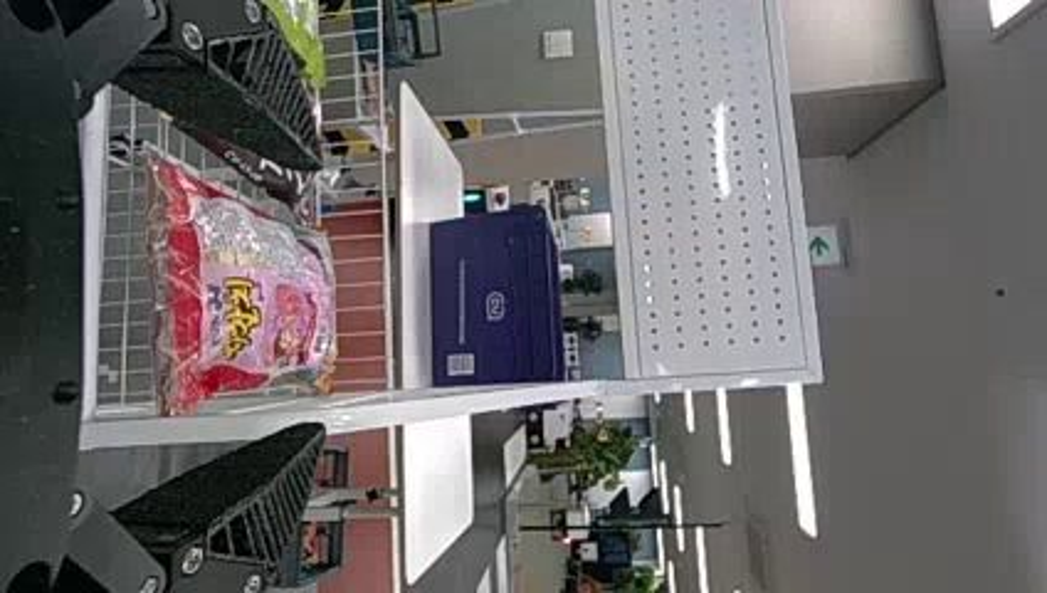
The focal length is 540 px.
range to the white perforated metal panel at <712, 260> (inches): 21.3
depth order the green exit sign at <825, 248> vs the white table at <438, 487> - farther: green exit sign
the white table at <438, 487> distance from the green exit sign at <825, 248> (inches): 103.3
